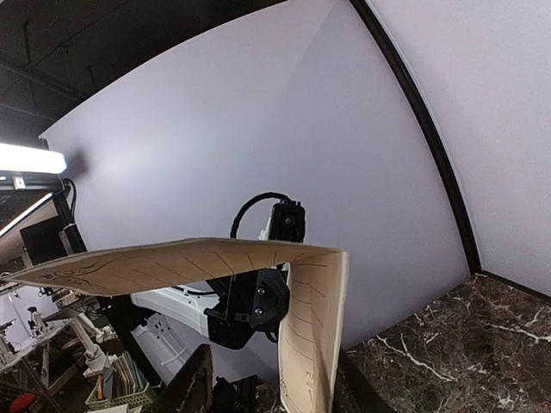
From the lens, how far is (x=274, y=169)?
2.344 feet

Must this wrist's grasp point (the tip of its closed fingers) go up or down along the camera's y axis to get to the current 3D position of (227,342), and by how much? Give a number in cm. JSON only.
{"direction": "down", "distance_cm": 14.8}

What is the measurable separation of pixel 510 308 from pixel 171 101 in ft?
3.15

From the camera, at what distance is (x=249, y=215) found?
71.6cm

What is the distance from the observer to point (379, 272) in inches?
28.54

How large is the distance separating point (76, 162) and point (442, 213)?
1.04 metres

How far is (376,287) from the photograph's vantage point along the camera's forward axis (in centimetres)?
72.5

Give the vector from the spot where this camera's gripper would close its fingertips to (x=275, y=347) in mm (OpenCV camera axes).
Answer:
(20, 325, 643)

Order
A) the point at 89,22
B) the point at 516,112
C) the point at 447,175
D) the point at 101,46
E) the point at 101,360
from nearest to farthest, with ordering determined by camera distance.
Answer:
the point at 516,112, the point at 447,175, the point at 101,360, the point at 89,22, the point at 101,46

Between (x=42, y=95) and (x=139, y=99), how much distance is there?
9.277 feet

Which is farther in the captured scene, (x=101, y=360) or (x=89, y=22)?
(x=89, y=22)

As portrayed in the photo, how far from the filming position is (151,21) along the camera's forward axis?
8.756 feet

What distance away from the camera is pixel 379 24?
67.5 cm

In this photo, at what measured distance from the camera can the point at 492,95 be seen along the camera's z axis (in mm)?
443

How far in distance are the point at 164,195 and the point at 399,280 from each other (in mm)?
657

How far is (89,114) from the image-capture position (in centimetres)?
70.0

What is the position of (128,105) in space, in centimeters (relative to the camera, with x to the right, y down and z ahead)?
(-37.1, -27.3, 70.0)

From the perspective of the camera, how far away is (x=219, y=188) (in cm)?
71.5

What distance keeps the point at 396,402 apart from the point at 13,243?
512.8cm

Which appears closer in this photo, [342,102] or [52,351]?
[342,102]

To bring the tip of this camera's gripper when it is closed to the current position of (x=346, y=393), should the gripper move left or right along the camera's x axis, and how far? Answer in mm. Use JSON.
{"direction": "right", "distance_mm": 21}

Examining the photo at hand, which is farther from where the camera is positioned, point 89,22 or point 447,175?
point 89,22

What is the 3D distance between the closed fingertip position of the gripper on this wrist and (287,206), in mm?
233

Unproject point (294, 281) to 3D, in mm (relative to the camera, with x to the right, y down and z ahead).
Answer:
(12, 32, 123)

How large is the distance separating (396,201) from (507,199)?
29.2 cm

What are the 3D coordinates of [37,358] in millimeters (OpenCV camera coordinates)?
(-2750, 1807, 2462)

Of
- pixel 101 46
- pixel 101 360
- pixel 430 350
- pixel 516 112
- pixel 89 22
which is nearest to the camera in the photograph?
pixel 516 112
